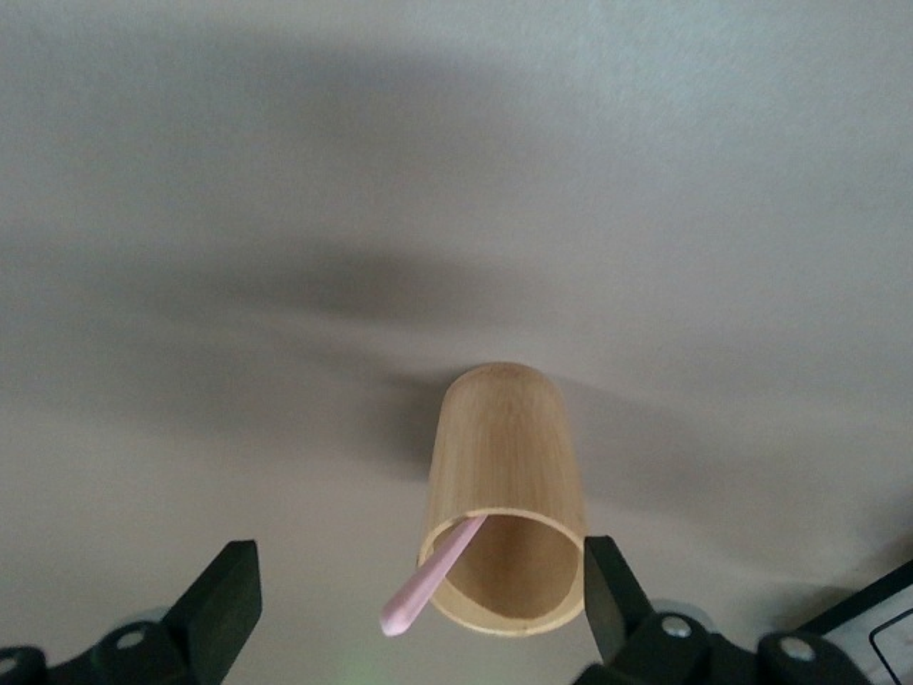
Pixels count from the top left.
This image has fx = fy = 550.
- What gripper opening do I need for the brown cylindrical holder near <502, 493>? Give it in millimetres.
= 73
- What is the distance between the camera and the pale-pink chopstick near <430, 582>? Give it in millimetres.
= 170
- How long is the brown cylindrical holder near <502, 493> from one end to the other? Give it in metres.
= 0.146
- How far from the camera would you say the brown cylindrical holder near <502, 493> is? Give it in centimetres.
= 23.5
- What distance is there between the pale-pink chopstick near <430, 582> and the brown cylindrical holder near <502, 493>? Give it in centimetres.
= 7.1
